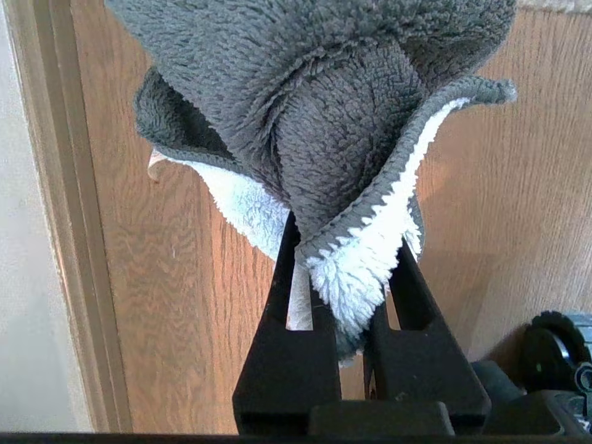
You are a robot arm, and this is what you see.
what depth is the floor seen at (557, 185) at Its depth is about 46.7 cm.
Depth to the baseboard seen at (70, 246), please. That's 44.7 cm.
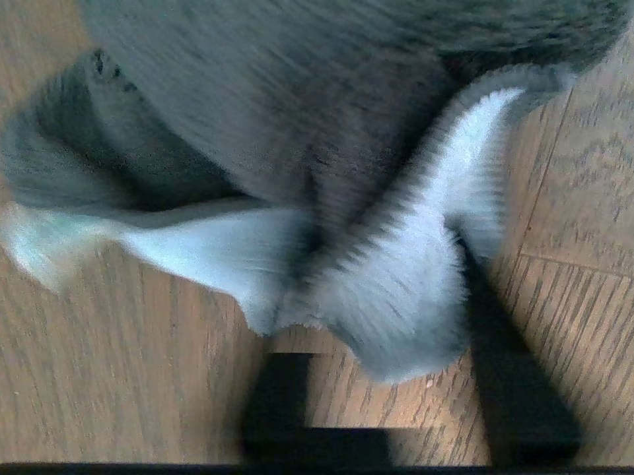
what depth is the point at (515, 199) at Its depth is about 11.1 cm.
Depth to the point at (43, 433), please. That's 19.9 cm.
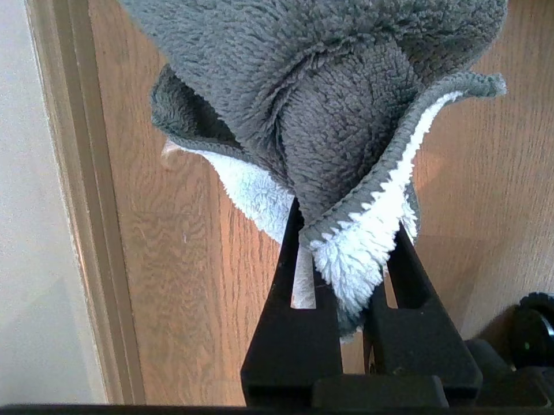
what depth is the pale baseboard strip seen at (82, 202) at Its depth is about 44.7 cm.
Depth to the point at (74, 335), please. That's 47.3 cm.
